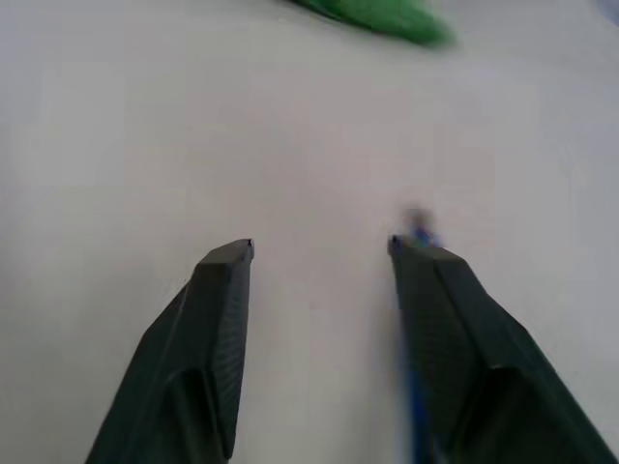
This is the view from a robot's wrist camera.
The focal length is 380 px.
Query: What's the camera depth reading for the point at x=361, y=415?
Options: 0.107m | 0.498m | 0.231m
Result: 0.107m
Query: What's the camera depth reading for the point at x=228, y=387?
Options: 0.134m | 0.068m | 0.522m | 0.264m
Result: 0.068m
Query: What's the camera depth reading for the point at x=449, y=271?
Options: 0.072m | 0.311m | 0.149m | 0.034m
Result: 0.072m
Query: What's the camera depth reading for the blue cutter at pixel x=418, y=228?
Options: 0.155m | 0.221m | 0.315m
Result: 0.155m
